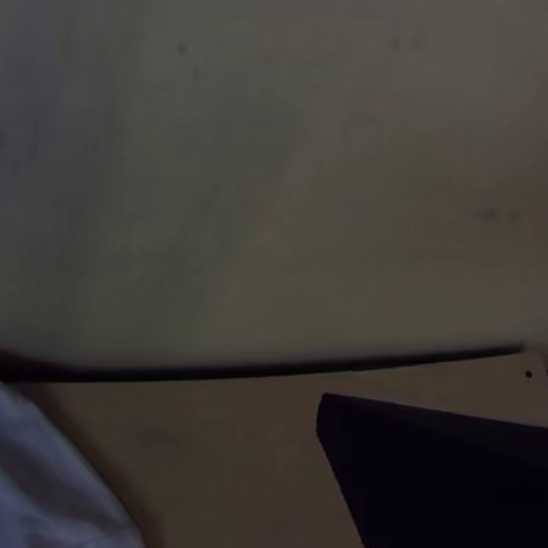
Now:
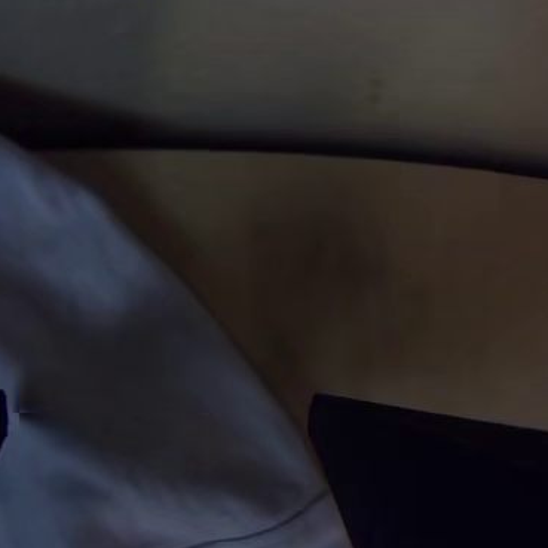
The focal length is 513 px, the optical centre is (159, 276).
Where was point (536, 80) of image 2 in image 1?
[243, 334]
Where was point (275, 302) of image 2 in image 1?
[110, 448]
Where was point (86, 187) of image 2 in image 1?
[32, 401]
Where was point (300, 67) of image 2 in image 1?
[121, 345]
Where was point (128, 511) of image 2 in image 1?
[48, 532]
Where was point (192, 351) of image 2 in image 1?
[74, 468]
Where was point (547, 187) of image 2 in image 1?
[270, 382]
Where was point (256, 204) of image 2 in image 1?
[104, 407]
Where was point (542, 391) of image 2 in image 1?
[252, 486]
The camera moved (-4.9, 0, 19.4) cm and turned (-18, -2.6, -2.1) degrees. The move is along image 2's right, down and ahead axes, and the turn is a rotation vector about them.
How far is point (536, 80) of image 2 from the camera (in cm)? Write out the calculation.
Match in image 1: (243, 334)
Lens distortion: too large to triangulate
Depth: about 11.9 cm
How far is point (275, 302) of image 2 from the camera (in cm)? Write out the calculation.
Match in image 1: (110, 448)
Lens distortion: too large to triangulate
Depth: about 13.4 cm
